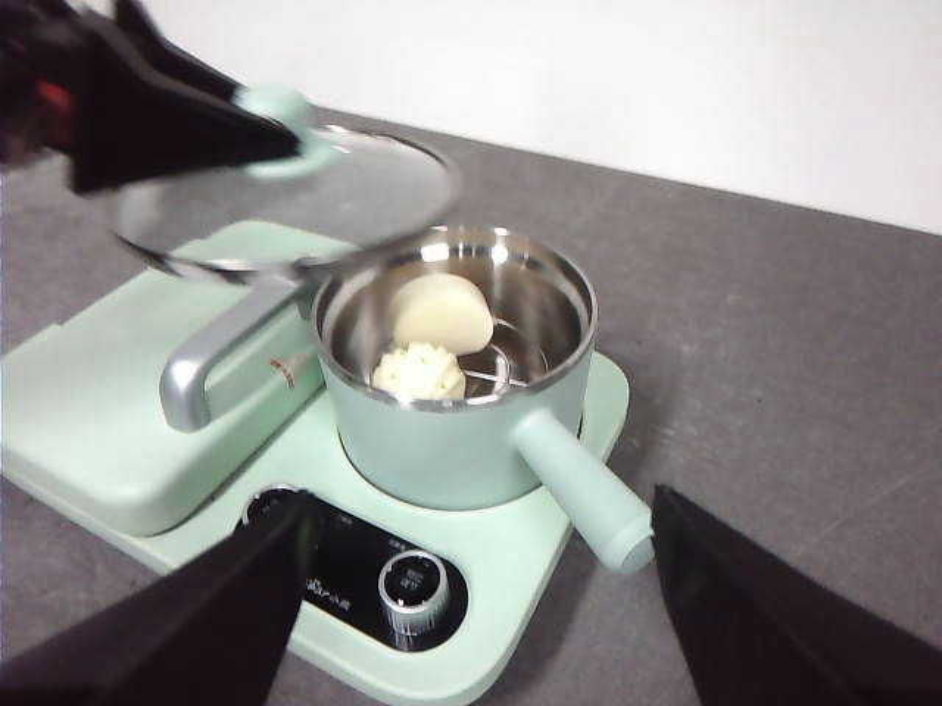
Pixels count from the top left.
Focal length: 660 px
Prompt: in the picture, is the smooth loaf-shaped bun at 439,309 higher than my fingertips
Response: yes

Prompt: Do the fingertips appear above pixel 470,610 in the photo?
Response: yes

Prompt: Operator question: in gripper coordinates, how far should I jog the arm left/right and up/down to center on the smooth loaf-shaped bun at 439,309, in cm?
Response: 2.6 centimetres to the left and 4.7 centimetres down

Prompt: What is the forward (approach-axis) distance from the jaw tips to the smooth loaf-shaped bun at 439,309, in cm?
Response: 27.1 centimetres

